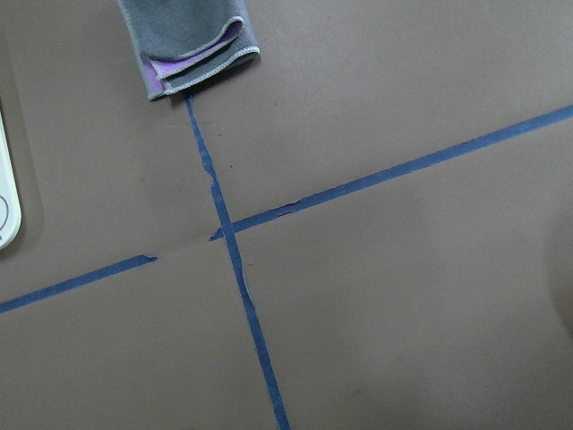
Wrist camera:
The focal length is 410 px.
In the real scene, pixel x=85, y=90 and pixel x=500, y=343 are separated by 46.0cm, point to point.
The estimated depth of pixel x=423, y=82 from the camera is 37.9cm.
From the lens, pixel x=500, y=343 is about 34.4cm away.
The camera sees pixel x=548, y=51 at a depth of 36.7cm.
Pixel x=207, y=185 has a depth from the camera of 39.6cm.
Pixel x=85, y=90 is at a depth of 42.8cm.
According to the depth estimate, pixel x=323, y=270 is 37.1cm from the camera.
